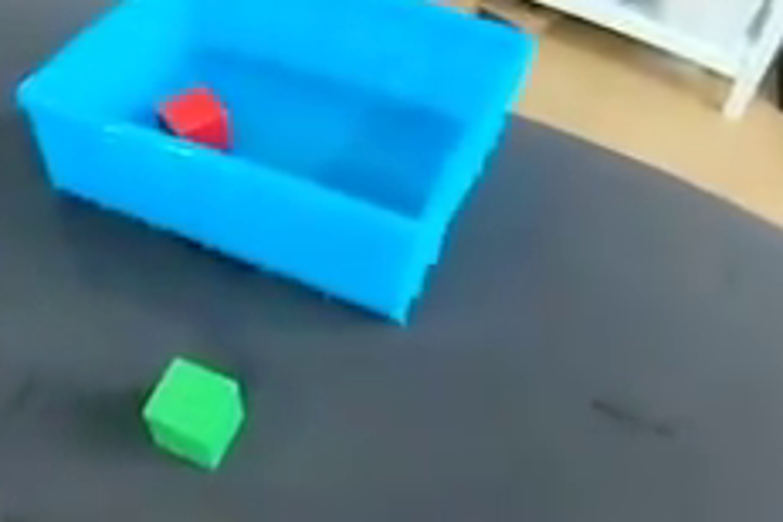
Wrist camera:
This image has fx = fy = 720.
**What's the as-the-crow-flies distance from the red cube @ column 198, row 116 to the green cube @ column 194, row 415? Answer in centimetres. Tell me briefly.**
roughly 17.6 cm

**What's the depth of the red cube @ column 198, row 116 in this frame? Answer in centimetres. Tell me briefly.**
Approximately 35.5 cm.

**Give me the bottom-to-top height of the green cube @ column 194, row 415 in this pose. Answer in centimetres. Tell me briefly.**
I'd say 2.8 cm.

